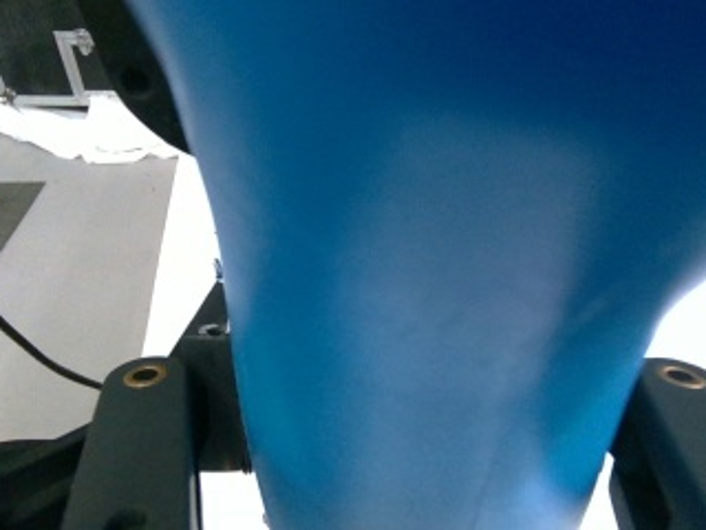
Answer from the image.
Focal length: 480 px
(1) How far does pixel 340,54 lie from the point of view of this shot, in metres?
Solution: about 0.036 m
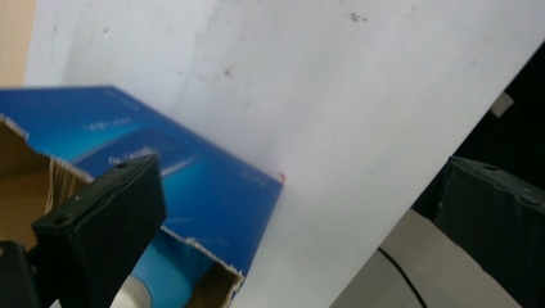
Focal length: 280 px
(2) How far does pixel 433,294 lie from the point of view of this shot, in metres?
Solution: about 1.107 m
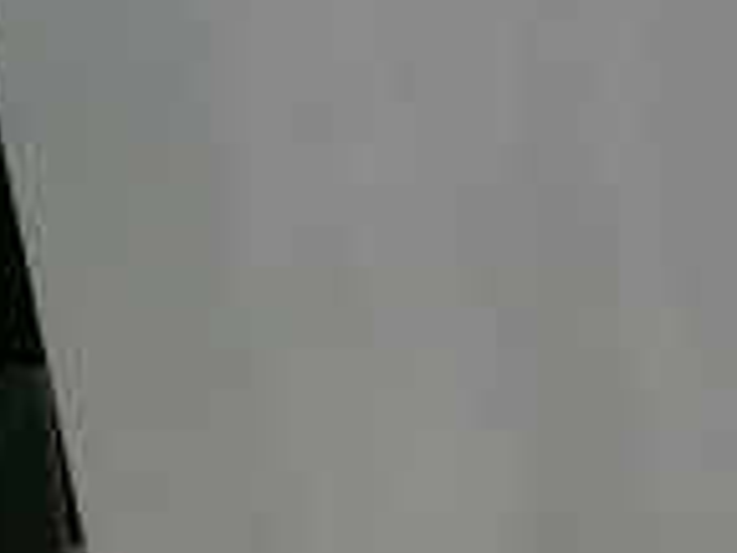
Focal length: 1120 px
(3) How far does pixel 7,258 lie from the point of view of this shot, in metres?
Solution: about 0.418 m
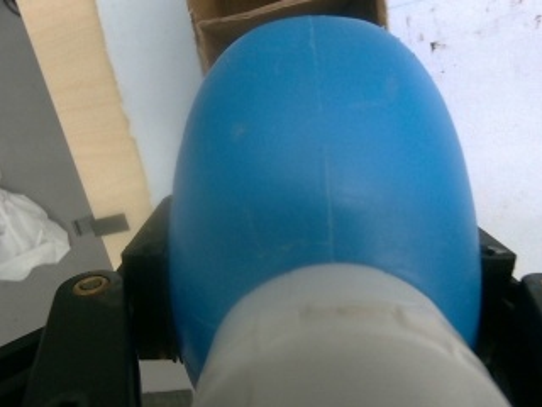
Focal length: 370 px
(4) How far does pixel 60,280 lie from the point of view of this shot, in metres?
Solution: about 1.192 m
